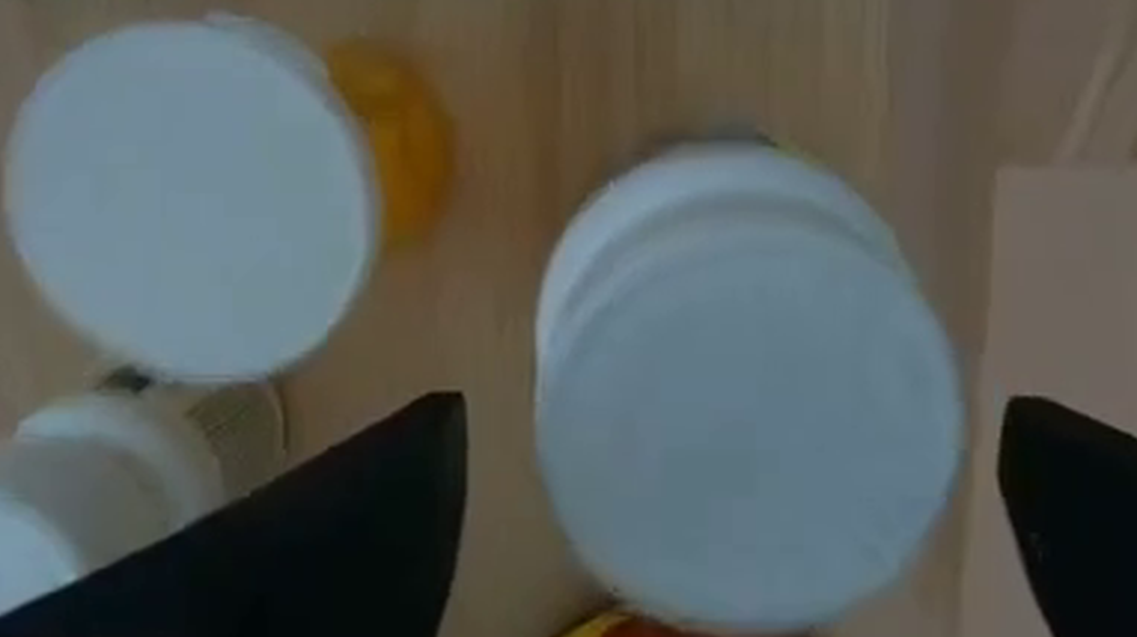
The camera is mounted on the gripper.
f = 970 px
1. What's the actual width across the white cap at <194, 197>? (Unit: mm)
That'd be about 46 millimetres.
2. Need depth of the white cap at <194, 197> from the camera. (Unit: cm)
About 11.9 centimetres.
